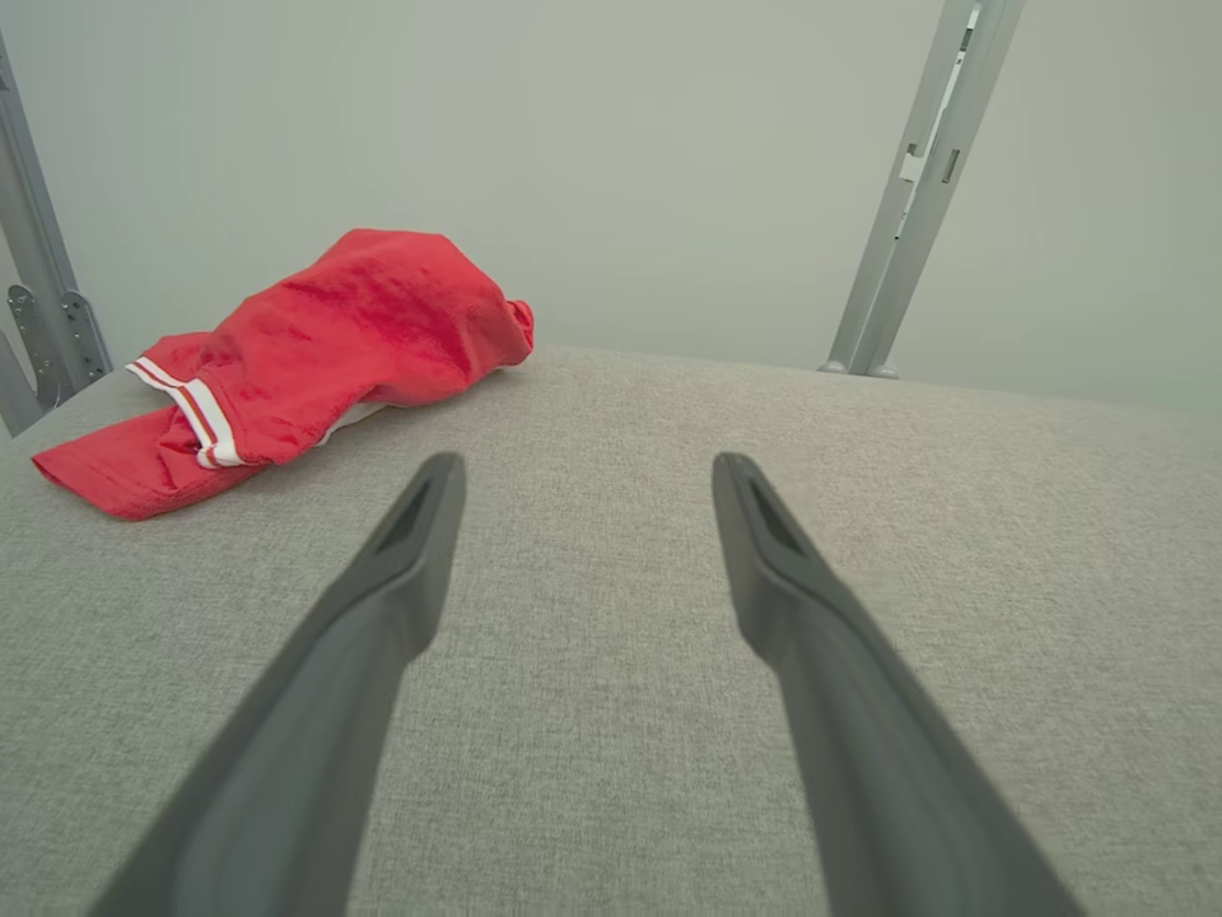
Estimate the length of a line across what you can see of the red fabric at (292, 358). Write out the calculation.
Real size ~ 23.8 cm
Edge pixels: (37, 466), (487, 277)
Apparent size = sqrt((487 - 37)**2 + (466 - 277)**2) = 488 px
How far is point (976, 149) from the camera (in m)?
0.651
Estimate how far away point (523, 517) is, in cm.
28.8
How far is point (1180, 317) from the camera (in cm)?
72.0
